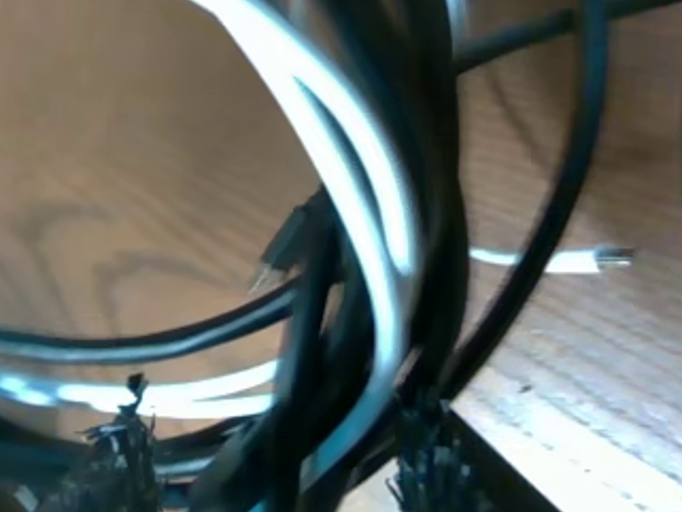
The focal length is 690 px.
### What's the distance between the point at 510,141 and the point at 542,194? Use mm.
Around 21 mm

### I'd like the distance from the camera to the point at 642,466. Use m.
Around 0.207 m

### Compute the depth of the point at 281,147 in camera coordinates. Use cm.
Around 29.7 cm

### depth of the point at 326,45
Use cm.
Around 7.9 cm

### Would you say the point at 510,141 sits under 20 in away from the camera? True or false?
True

